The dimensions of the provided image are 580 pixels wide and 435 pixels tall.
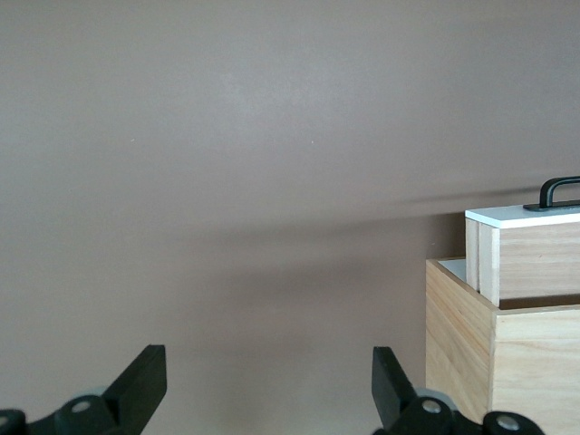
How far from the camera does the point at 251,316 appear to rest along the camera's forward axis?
0.600 metres

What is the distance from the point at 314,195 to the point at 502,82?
1.071 feet

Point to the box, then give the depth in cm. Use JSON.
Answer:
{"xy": [535, 362], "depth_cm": 39.6}

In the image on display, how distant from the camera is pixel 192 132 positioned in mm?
531

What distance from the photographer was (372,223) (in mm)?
565

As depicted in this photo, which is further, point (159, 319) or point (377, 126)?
point (159, 319)

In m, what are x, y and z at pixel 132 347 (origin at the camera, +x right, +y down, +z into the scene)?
(-0.280, 0.221, 0.611)

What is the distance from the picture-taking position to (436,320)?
1.811 ft

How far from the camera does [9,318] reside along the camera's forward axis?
597 mm

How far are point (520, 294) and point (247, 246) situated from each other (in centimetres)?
38.2

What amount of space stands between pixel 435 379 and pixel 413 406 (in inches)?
21.05

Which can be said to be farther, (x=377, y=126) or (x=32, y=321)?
(x=32, y=321)

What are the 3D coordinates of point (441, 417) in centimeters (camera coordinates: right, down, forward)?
(4.2, 5.6, 9.9)

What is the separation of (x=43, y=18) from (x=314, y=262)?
0.534 meters

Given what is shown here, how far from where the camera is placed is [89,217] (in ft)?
1.837

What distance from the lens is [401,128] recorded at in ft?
1.745

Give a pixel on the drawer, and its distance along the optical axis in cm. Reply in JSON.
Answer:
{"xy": [535, 255], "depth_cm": 40.5}

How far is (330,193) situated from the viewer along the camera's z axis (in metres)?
0.554
